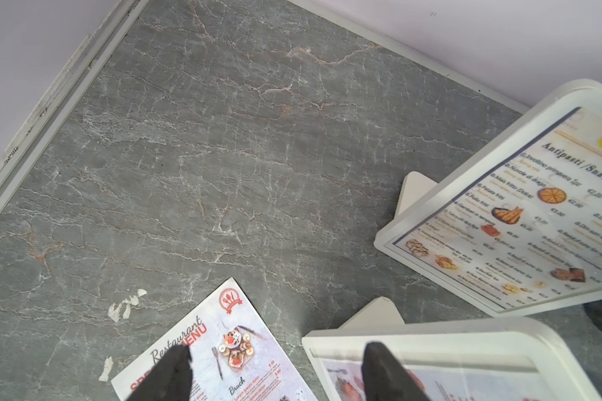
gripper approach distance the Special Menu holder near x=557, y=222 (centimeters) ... 13.2
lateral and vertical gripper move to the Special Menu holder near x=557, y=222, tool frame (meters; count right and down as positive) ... (+0.219, +0.033)
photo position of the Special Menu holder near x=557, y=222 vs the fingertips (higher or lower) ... higher
